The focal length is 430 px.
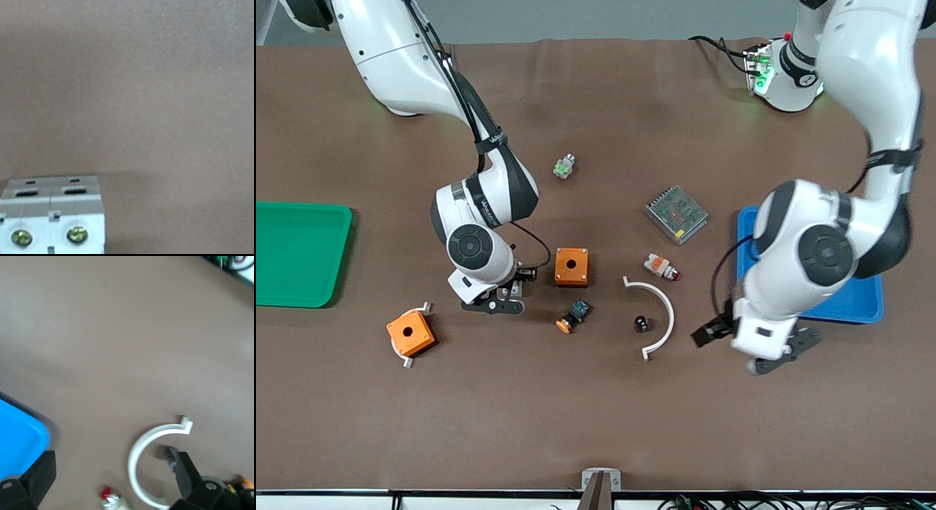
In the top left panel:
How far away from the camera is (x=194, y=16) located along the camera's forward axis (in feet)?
0.54

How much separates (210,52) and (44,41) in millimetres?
63

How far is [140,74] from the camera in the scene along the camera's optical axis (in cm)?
16.8

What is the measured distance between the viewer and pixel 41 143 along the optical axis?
0.558 feet

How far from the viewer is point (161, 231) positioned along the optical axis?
185mm

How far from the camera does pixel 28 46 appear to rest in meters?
0.16

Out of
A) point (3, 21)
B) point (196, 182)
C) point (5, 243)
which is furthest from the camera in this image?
point (196, 182)

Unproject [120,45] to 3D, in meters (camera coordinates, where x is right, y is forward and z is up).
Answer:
(-0.003, 0.165, 0.031)

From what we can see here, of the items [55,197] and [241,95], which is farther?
[241,95]

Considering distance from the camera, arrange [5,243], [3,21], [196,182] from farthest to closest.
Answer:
[196,182] > [3,21] > [5,243]

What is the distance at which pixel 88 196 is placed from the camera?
0.505ft

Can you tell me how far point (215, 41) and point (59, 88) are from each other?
6.1cm

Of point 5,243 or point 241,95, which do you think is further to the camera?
point 241,95

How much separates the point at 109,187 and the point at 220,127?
2.01 inches

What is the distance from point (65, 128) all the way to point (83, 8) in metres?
0.05

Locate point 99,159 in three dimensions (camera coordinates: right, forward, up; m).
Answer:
(-0.012, 0.175, -0.013)

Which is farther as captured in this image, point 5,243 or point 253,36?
point 253,36

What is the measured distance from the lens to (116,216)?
0.18 meters

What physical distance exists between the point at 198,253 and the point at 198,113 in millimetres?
62

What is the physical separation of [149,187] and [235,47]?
0.211 ft

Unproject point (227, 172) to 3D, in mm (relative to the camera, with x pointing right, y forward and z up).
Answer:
(41, 183, -19)

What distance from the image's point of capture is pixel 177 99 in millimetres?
173

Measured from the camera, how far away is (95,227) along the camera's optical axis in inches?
5.44
